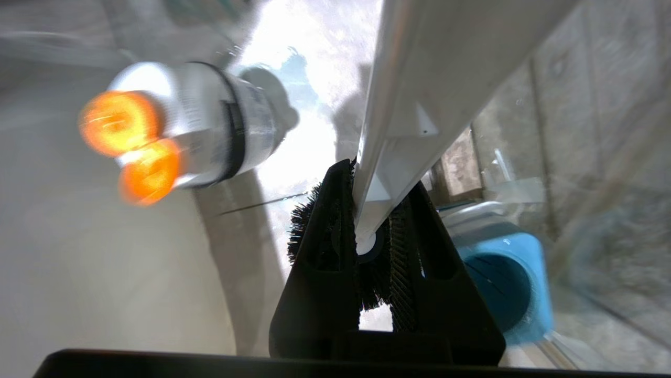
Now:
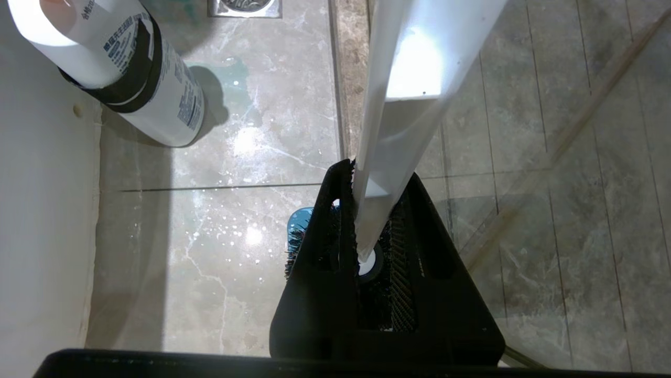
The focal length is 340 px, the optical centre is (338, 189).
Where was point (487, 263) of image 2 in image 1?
[589, 216]
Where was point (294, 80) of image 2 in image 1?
[358, 58]
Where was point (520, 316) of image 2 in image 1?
[622, 260]
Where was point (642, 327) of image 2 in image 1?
out of view
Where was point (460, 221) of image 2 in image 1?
[558, 180]
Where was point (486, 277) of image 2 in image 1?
[587, 230]
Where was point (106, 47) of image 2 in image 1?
[211, 155]
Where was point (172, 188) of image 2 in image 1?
[264, 202]
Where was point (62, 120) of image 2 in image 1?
hidden
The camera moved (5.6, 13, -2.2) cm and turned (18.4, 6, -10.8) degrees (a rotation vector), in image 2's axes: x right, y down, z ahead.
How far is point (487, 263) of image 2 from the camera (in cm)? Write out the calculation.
Same point in image 1: (589, 216)
Lens distortion: small
Without the rotation = (589, 216) rotated by (-18.4, -6, 10.8) degrees = (540, 373)
Disparity in y = 373 − 263 = 110 px
Pixels from centre = 373 − 189 = 184 px
Depth = (focal length × move down − pixels from centre × move ahead) ÷ disparity = (340 × 13 − 184 × (-2.2)) ÷ 110 = (4420 − (-404.8)) ÷ 110 = 4824.8 ÷ 110 = 43.9 cm
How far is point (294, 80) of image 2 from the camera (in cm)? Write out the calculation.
Same point in image 1: (358, 58)
Lens distortion: small
Without the rotation = (358, 58) rotated by (-18.4, -6, 10.8) degrees = (335, 175)
Disparity in y = 175 − 80 = 95 px
Pixels from centre = 175 − 189 = -14 px
Depth = (focal length × move down − pixels from centre × move ahead) ÷ disparity = (340 × 13 − (-14) × (-2.2)) ÷ 95 = (4420 − 30.8) ÷ 95 = 4389.2 ÷ 95 = 46.2 cm
